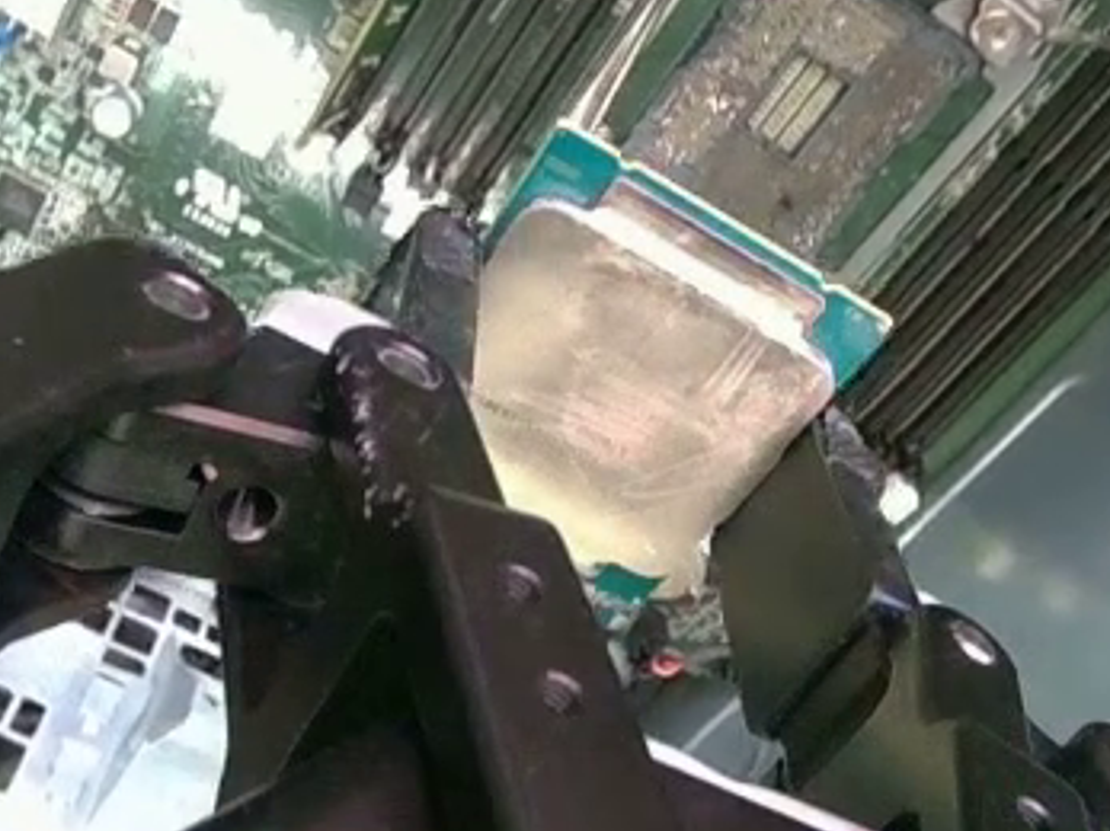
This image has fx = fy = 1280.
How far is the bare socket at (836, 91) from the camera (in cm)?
27.8
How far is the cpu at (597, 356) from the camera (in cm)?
15.4
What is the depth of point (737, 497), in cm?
15.4
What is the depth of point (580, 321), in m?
0.141
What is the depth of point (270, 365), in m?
0.112
